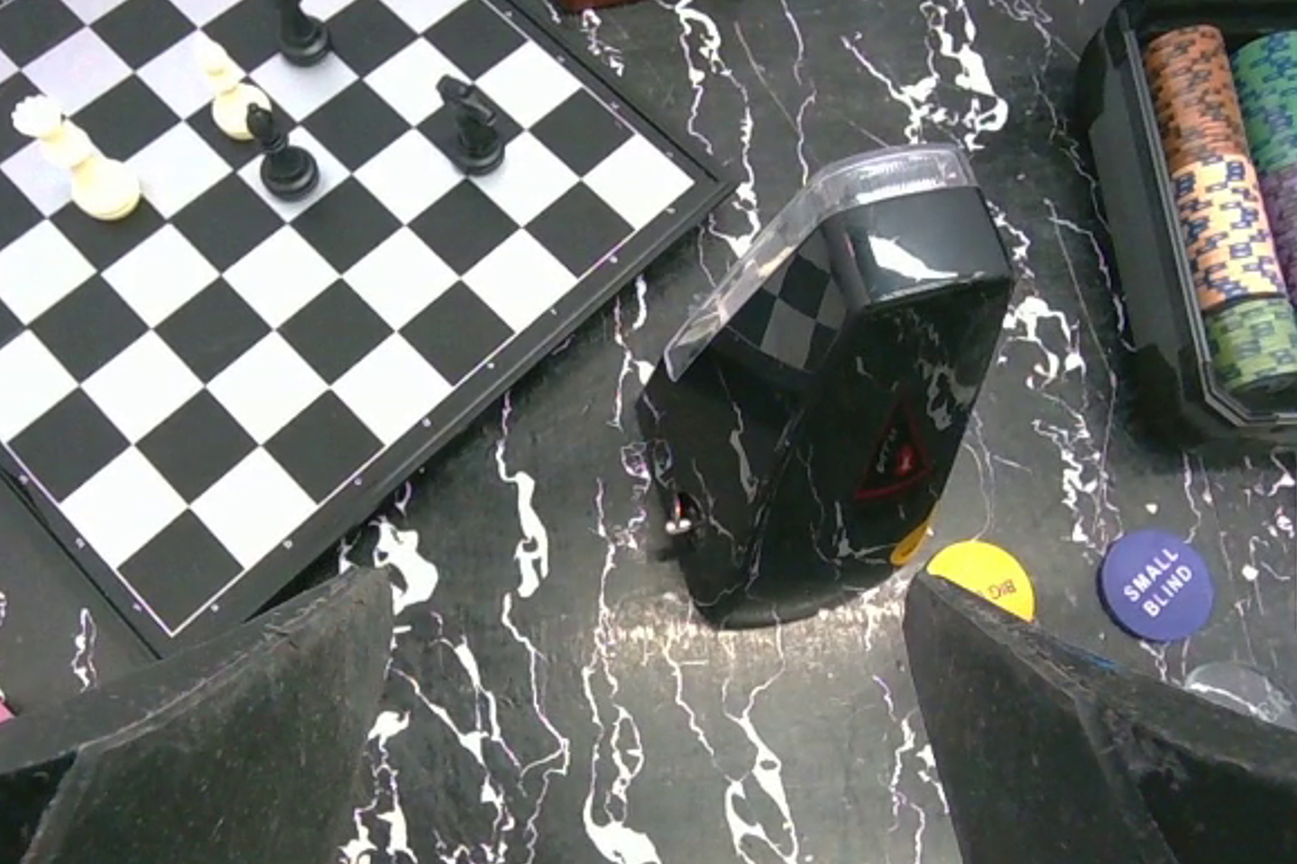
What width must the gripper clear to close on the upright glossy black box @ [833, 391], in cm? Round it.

About 9 centimeters.

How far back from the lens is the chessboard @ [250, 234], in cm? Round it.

37 centimeters.

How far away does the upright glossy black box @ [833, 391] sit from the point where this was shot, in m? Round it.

Close to 0.21 meters.

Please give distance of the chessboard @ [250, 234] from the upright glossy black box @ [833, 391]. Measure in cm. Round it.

My estimate is 28 centimeters.

